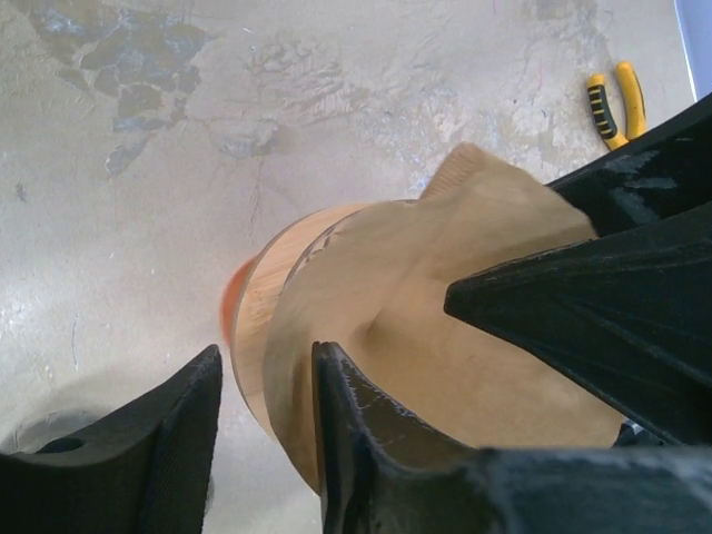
[request] depth of the brown coffee filter seen at (363, 295)
In inches, please.
[reply] 5.9
[request] Identify whether the brown coffee filter seen at (363, 295) is left or right of the gripper in the image.
[reply] right
